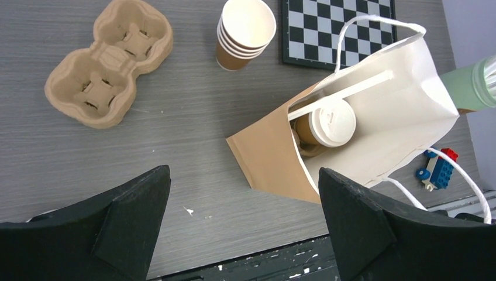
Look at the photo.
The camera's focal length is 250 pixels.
Question: How far ahead of your fingertips is the tan moulded carrier, counting only the way the gripper faces, in millimeters? A rough figure will do.
Answer: 246

Question: Looking at this frame, should the TCP go left to align with the tan moulded carrier?
Answer: Yes.

